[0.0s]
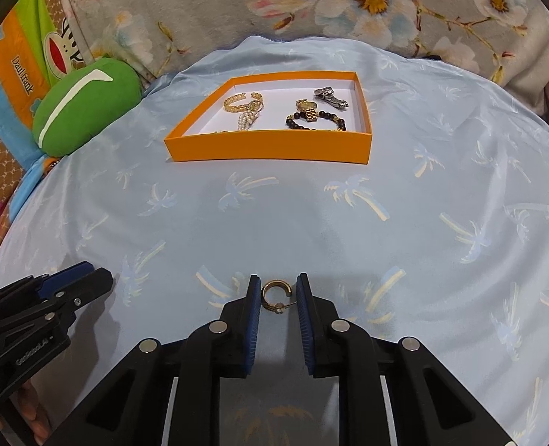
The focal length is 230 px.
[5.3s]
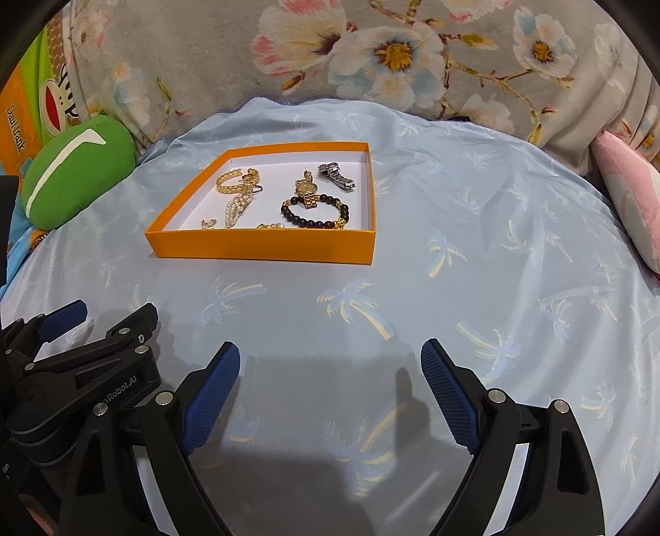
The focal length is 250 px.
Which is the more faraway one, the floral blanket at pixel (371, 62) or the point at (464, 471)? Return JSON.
{"estimate": "floral blanket at pixel (371, 62)"}
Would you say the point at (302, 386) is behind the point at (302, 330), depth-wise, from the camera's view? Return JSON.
{"estimate": false}
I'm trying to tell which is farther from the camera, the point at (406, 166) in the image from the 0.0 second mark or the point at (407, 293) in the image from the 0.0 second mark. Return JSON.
{"estimate": "point at (406, 166) in the image from the 0.0 second mark"}
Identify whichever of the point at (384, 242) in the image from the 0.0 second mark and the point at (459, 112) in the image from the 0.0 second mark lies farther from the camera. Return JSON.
{"estimate": "point at (459, 112) in the image from the 0.0 second mark"}
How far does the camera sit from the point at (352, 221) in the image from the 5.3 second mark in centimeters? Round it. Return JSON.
{"estimate_cm": 23}
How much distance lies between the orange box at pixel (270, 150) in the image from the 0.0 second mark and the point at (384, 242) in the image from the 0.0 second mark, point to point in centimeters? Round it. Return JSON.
{"estimate_cm": 13}
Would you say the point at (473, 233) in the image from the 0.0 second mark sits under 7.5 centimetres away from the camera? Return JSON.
{"estimate": false}
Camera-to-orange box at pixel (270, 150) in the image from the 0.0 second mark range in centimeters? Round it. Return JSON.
{"estimate_cm": 20}
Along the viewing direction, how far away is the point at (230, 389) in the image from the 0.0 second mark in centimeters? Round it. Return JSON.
{"estimate_cm": 9}
